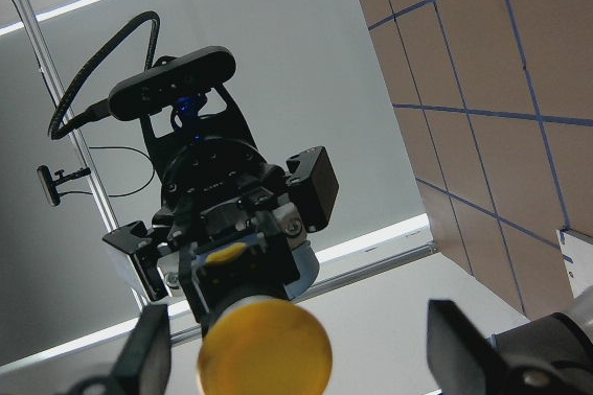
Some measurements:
The lateral correction needed for the yellow button located at (266, 349) is to the left.
